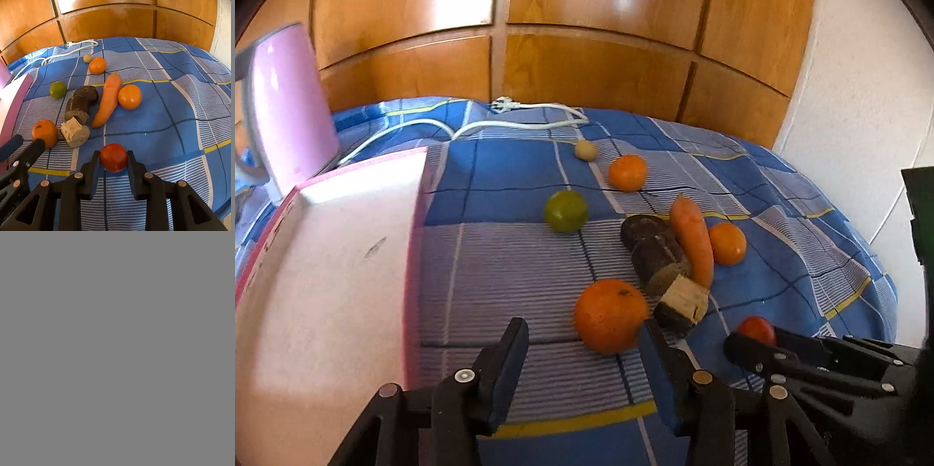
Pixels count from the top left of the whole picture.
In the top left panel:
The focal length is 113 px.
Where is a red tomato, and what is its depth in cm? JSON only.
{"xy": [113, 157], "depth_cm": 10.6}
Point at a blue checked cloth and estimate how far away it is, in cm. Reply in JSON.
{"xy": [180, 98], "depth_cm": 15.6}
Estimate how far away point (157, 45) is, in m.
0.31
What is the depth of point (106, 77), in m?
0.22
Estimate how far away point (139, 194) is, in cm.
6.3
